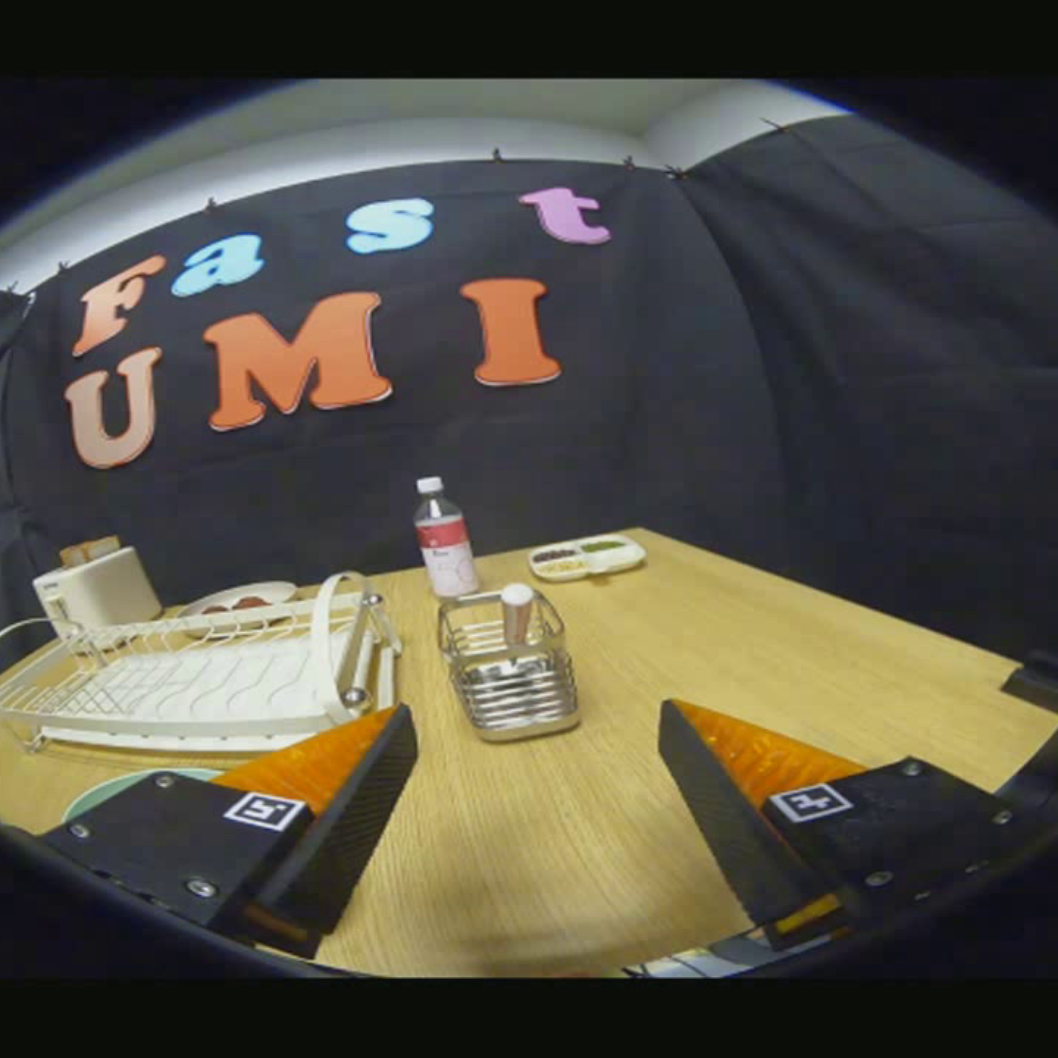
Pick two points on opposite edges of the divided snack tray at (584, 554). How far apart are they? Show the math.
Actual size ≈ 16.3 cm
Edge pixels: (531, 568), (644, 548)
Size in the image = √((644 − 531)² + (568 − 548)²) = 115 px
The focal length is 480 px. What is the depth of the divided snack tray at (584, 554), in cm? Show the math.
Depth = focal length × actual size ÷ size in the image = 480 × 16.3 ÷ 115 = 68.0 cm
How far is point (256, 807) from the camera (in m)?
0.07
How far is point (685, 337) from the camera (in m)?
0.79
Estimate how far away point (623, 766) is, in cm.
26.9
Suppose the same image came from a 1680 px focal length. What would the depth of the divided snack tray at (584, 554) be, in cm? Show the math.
Depth = focal length × actual size ÷ size in the image = 1680 × 16.3 ÷ 115 = 238.1 cm
